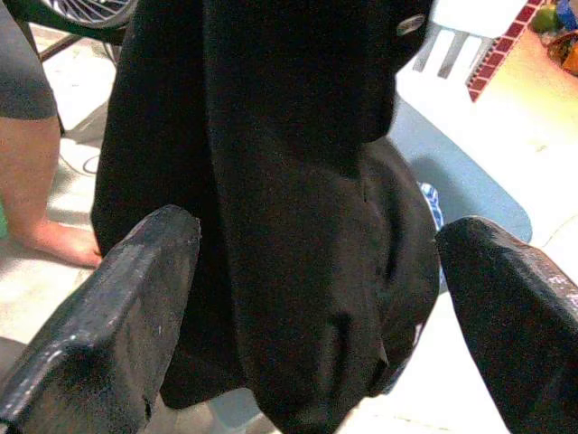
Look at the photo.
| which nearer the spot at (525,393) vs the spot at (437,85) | The spot at (525,393). |
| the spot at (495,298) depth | 3.0 inches. |
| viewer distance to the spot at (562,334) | 2.3 inches. |
